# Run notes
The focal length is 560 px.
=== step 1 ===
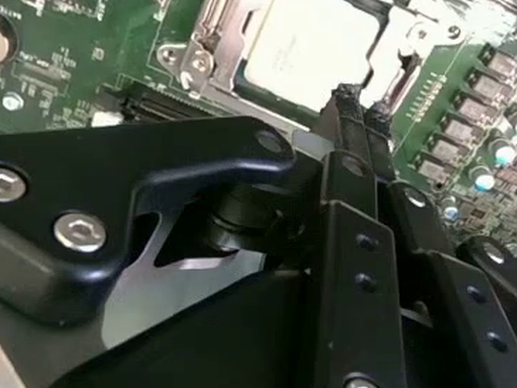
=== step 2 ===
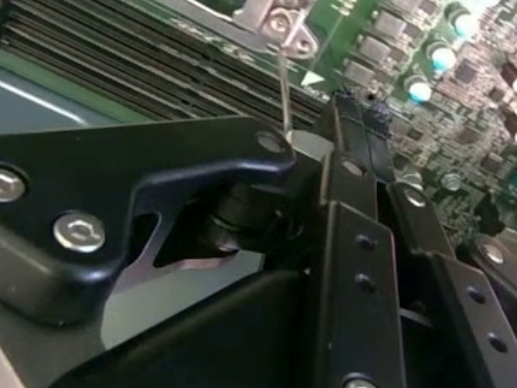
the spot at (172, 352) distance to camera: 6.8 cm
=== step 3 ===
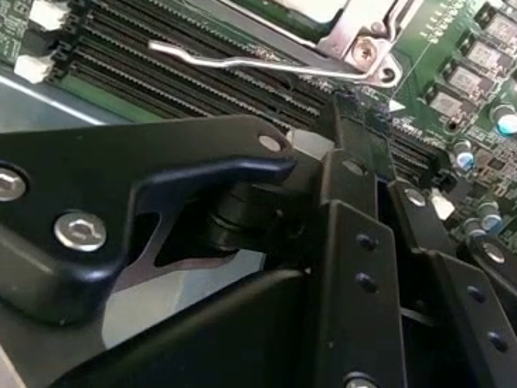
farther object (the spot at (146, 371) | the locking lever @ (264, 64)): the locking lever @ (264, 64)
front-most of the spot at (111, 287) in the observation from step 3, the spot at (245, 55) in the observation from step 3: the spot at (111, 287) in the observation from step 3
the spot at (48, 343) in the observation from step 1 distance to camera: 7.2 cm
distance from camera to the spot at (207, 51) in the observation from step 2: 20.6 cm
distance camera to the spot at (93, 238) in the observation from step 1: 7.3 cm
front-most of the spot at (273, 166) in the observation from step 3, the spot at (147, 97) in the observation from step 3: the spot at (273, 166) in the observation from step 3
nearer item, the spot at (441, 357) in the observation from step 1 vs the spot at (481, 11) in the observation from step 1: the spot at (441, 357) in the observation from step 1
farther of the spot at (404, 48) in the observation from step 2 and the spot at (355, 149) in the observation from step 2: the spot at (404, 48) in the observation from step 2
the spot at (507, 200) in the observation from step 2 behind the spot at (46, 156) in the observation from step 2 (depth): 14.6 cm
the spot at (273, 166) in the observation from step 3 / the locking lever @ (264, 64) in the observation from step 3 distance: 8.8 cm
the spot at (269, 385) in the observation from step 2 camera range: 6.9 cm
